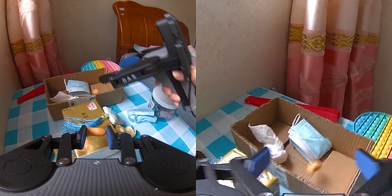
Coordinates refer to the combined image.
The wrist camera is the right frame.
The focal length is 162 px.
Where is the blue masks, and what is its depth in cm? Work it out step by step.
Position in the image: (310, 140)
Edge pixels: (292, 125), (323, 155)
Apparent size = sqrt((323 - 292)^2 + (155 - 125)^2) = 43 px
Actual size: about 8.7 cm
Depth = focal length * actual size / apparent size = 162 * 8.7 / 43 = 32.8 cm
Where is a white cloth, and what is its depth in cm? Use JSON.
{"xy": [268, 140], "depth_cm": 28.1}
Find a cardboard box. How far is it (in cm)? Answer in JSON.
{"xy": [337, 172], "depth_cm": 28.5}
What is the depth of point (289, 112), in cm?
35.4
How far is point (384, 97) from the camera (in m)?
1.010
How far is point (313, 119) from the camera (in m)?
0.324
